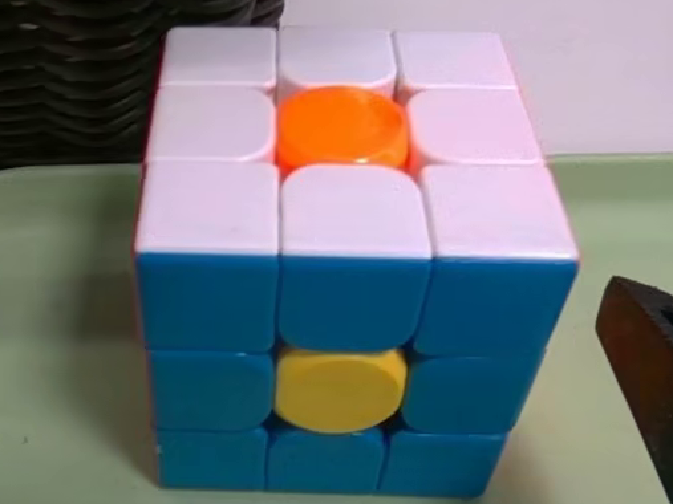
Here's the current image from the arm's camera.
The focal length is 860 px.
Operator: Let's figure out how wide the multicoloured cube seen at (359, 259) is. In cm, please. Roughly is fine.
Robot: 5 cm
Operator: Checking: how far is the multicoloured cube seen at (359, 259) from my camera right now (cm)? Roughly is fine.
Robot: 11 cm
